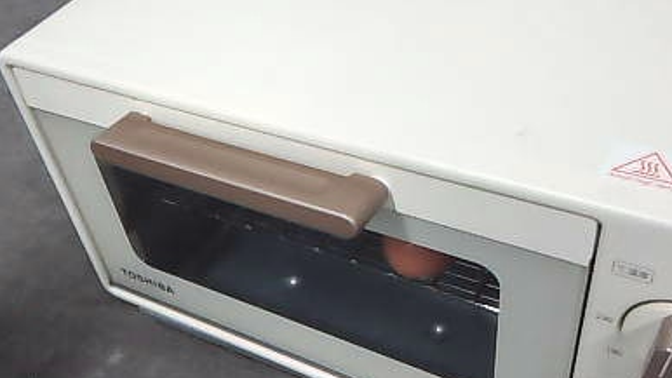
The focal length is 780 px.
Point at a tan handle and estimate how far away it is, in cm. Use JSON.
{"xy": [239, 176], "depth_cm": 32.5}
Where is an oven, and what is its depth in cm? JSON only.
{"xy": [430, 119], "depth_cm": 30.9}
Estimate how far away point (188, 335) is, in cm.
51.1
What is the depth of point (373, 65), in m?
0.342
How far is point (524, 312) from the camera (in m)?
0.320
